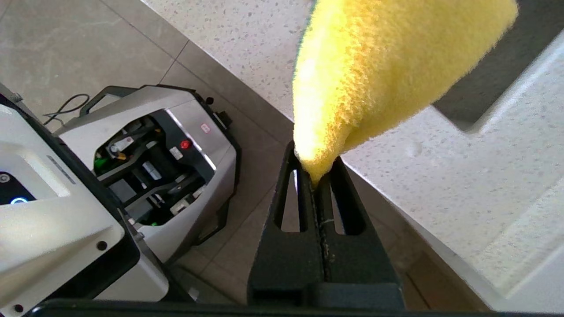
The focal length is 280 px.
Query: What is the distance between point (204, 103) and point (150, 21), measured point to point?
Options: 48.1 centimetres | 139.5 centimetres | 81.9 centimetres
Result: 48.1 centimetres
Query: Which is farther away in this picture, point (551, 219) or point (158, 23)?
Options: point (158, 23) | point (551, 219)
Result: point (158, 23)
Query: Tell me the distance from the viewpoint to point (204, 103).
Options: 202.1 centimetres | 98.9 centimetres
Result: 98.9 centimetres
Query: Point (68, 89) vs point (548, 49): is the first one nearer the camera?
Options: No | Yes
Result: No
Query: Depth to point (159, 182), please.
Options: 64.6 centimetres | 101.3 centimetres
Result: 101.3 centimetres
